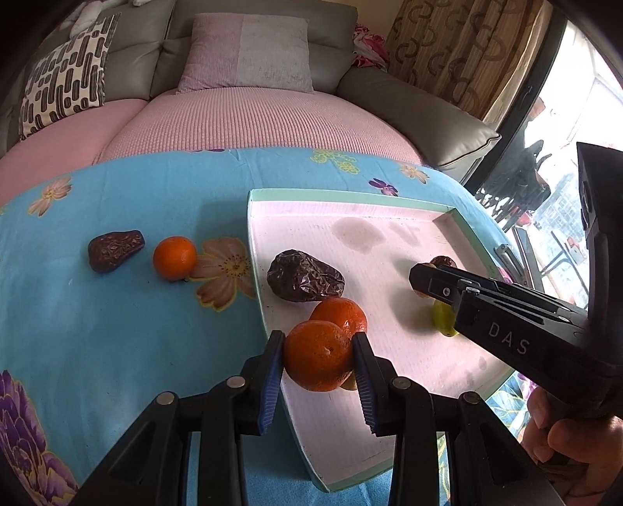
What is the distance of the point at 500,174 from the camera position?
34.38 inches

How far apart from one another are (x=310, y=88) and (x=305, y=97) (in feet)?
0.344

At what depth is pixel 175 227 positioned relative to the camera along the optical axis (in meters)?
0.192

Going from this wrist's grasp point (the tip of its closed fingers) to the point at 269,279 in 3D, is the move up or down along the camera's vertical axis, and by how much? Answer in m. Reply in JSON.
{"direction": "up", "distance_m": 0.032}

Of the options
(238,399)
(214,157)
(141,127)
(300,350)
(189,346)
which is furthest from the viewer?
(141,127)

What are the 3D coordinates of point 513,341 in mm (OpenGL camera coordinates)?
(72, -24, -62)

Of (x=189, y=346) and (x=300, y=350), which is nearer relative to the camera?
(x=300, y=350)

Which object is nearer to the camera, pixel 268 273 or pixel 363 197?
pixel 268 273

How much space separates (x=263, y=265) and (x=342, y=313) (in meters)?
0.081

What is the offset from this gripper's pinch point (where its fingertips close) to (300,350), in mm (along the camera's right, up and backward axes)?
(-7, 1, 27)

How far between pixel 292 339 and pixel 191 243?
0.371 ft

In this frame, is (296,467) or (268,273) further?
(268,273)

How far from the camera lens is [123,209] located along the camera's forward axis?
0.598ft

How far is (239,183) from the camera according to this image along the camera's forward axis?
0.247 meters

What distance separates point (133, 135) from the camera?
11.02 inches

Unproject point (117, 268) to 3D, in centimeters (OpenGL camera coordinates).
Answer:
(-16.8, 0.5, -15.2)

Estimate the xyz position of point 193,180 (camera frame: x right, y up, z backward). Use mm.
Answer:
(-139, 107, -232)

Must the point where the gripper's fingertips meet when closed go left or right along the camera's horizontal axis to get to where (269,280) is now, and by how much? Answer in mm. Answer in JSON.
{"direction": "left", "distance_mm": 32}

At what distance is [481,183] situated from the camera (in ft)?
2.824

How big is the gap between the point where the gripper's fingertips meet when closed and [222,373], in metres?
0.066

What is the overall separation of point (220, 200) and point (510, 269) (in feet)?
1.484

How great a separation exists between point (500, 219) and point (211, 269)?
57.10 inches

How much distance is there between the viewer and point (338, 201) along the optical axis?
0.240 m

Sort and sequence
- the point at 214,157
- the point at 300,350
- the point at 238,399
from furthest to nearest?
the point at 214,157 > the point at 300,350 > the point at 238,399

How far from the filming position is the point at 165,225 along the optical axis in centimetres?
19.0

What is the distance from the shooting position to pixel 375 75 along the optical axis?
0.668 meters

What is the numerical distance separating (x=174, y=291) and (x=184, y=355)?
2.05 inches
